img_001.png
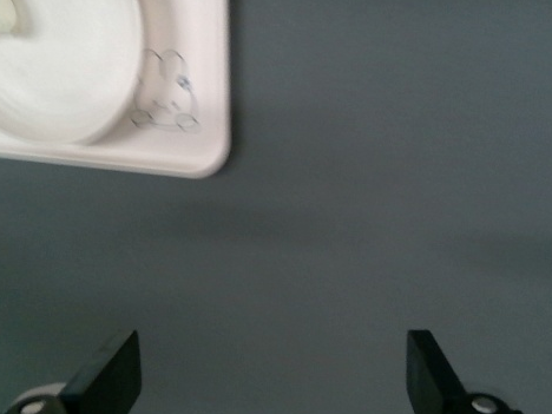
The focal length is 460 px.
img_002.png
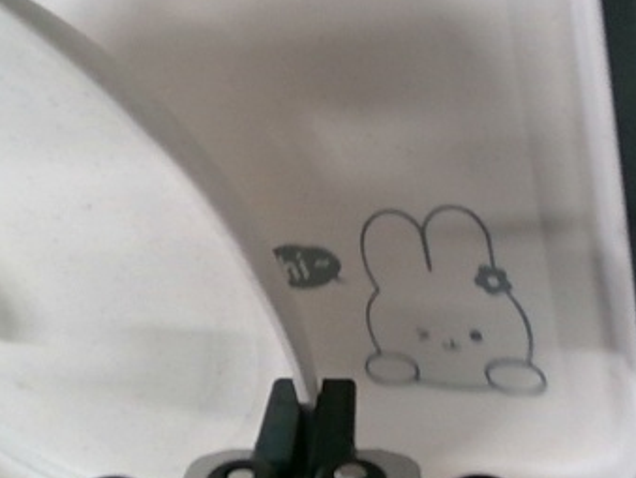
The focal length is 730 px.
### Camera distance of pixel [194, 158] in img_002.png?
Approximately 13.1 cm

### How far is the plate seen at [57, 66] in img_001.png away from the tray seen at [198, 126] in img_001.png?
Approximately 13.4 cm

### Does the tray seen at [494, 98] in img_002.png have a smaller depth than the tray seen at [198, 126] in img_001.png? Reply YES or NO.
YES

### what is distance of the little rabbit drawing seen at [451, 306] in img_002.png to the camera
Approximately 22.0 cm

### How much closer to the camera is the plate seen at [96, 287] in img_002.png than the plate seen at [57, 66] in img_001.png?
20.5 cm

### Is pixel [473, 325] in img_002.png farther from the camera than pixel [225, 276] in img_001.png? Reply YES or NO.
NO

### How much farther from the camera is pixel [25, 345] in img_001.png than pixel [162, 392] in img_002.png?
32.8 cm

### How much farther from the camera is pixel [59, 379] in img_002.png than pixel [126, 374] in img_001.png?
6.4 cm

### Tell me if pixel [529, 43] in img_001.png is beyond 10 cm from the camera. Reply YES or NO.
YES

